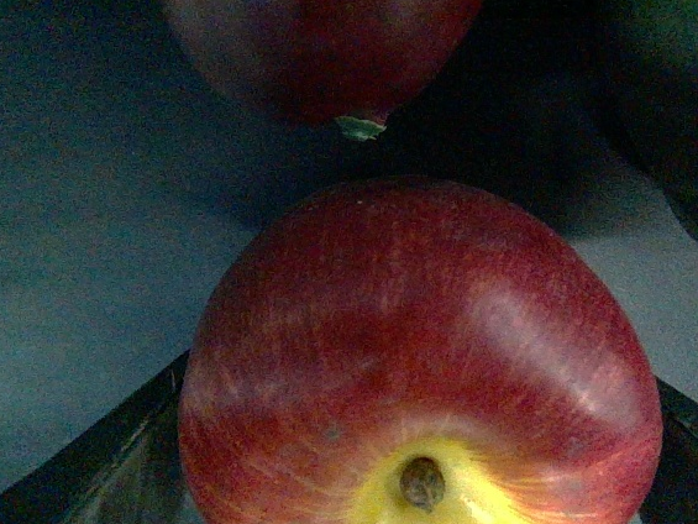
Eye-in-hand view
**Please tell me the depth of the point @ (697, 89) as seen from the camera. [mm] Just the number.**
72

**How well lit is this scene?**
It's rather dim, with deep shadows and visible grain in the darker areas.

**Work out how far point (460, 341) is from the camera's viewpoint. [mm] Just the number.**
61

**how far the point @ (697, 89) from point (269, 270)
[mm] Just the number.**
69

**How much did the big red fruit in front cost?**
I can't tell from a photo.

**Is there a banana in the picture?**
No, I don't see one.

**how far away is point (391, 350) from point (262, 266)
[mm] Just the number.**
22

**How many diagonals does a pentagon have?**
Five.

